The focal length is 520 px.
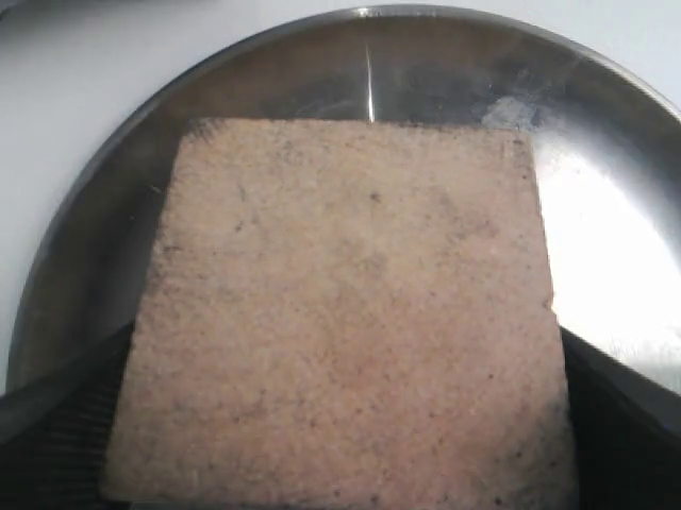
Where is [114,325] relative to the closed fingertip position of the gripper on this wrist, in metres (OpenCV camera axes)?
(-0.079, -0.002, 0.062)

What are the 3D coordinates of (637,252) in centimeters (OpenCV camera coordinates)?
(10.1, 0.6, 18.0)

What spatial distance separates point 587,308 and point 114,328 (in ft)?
0.532

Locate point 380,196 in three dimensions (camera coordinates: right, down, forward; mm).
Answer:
(9, -8, 111)

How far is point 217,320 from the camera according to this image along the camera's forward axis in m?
0.099

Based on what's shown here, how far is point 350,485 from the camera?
0.279 feet

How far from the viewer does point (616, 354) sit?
0.583 ft

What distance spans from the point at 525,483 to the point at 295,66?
0.147 m

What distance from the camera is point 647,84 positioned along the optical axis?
0.175 metres

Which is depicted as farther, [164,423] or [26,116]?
[26,116]

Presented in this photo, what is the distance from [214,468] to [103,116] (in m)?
0.147

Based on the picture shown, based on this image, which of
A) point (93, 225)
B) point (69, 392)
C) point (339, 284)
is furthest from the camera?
point (93, 225)

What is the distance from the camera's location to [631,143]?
0.180 metres

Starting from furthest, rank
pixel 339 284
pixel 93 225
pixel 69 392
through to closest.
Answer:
pixel 93 225
pixel 339 284
pixel 69 392

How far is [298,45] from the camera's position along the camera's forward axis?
0.182m

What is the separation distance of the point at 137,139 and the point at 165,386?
0.119 meters

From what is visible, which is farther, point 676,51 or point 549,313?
point 676,51

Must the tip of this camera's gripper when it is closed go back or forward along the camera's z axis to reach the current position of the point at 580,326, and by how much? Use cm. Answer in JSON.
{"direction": "forward", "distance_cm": 5.9}

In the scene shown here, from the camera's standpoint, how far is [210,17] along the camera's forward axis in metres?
0.192

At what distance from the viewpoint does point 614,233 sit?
0.181 m

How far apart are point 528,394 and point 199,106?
145 millimetres

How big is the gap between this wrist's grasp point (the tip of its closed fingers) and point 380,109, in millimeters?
104

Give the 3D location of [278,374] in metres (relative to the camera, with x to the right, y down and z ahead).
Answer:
(-0.011, 0.025, 0.094)

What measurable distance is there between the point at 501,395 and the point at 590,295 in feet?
0.340

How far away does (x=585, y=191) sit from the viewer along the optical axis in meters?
0.183

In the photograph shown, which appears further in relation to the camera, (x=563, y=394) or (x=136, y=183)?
(x=136, y=183)

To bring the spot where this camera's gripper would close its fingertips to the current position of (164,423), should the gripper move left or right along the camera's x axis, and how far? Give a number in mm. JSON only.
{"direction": "left", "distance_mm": 31}
